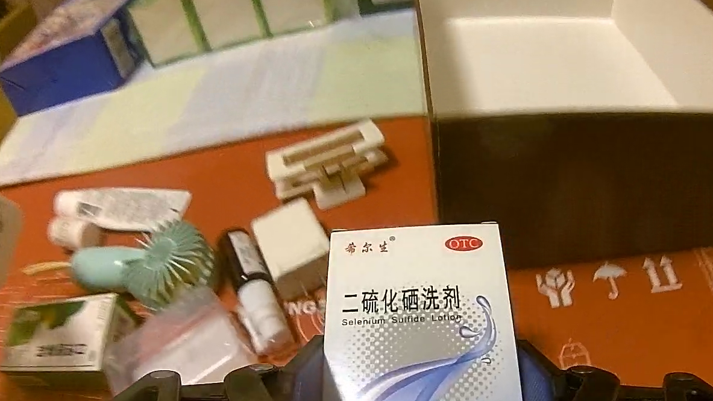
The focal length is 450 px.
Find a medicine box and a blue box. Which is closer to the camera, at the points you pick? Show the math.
Medicine box: at (420, 387), depth ≈ 11.4 cm
Blue box: at (79, 52), depth ≈ 40.5 cm
Compare the depths: 11.4 < 40.5
Closer: medicine box
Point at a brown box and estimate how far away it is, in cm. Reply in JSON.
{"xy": [604, 112], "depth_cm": 17.5}
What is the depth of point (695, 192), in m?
0.219
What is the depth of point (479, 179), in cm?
20.4
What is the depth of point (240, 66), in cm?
44.8
